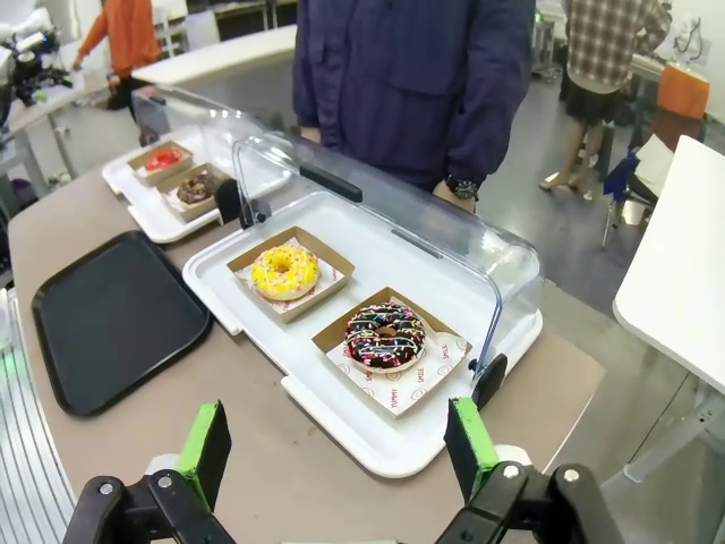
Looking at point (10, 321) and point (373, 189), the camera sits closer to point (373, 189).
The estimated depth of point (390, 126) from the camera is 73.6 cm.
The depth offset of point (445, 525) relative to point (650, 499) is -68.6 cm.
